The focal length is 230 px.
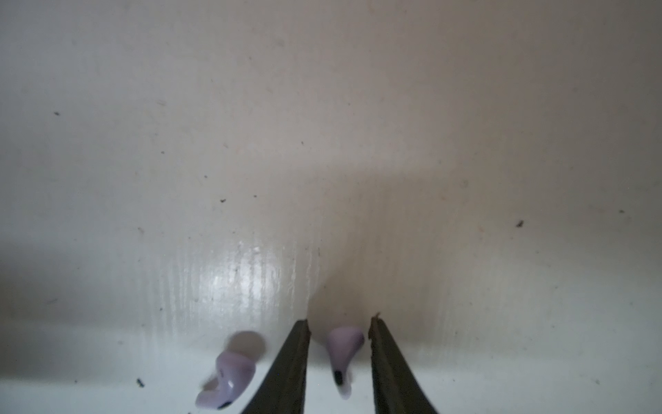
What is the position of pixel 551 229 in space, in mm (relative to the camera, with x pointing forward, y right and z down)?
(98, 90, 11)

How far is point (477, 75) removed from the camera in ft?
0.289

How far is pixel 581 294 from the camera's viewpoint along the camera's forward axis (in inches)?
4.05

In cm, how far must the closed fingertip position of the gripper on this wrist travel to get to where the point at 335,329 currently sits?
0.9

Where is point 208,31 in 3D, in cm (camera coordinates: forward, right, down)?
(8.2, -4.6, -5.6)

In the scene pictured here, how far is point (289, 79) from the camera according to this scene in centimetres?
8.5

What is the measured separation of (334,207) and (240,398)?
0.094m

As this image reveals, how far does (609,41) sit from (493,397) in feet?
0.489

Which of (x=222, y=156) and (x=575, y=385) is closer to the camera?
(x=222, y=156)

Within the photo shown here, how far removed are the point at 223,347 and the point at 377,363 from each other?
0.068m

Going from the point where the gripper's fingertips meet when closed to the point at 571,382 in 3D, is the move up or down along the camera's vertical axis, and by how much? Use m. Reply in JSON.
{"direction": "down", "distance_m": 0.030}

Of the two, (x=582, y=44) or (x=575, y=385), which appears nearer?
(x=582, y=44)

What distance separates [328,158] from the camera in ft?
0.296

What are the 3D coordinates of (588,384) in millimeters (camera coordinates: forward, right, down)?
(109, 118, 82)

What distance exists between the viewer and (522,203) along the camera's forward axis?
0.096 meters

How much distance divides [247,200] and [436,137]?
3.06 inches

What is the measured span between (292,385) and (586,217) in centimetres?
12.9

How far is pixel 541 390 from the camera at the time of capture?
0.110 m

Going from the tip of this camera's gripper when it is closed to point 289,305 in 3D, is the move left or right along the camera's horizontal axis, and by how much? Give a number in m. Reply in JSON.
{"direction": "left", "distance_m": 0.020}

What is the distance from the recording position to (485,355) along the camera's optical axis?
0.107 m

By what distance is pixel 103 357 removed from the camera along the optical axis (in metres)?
0.098

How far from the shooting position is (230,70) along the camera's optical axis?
0.275 feet

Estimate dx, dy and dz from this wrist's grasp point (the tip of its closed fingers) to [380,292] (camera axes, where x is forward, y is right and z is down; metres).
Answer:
(0.007, 0.019, -0.013)
